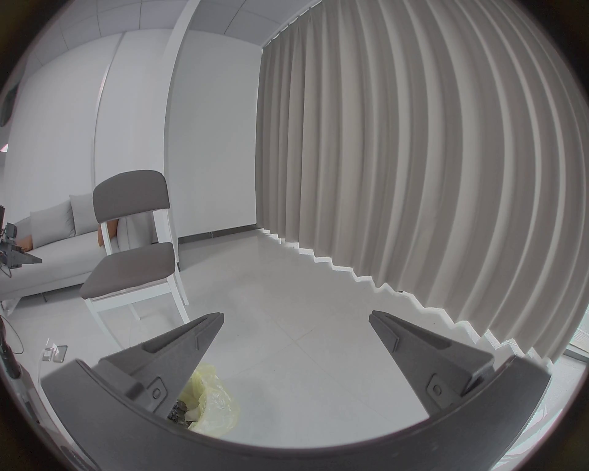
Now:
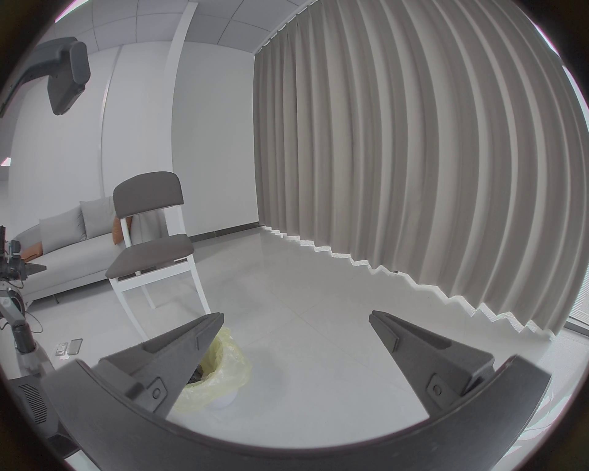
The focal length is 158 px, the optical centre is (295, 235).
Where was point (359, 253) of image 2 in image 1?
[363, 268]
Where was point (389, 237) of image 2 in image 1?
[396, 254]
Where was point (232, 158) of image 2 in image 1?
[232, 157]
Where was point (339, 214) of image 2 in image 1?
[344, 225]
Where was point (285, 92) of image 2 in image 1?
[292, 90]
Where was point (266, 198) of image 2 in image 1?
[266, 201]
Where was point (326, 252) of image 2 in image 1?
[327, 263]
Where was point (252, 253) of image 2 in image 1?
[247, 260]
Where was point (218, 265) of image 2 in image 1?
[210, 273]
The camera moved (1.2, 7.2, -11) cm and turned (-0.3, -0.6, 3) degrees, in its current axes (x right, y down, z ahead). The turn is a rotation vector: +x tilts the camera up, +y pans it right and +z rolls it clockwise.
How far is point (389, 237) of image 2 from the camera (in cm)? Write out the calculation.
In image 1: (396, 254)
Lens distortion: too large to triangulate
Depth ≈ 106.3 cm
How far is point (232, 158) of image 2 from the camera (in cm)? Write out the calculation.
In image 1: (232, 157)
Lens distortion: too large to triangulate
Depth ≈ 204.2 cm
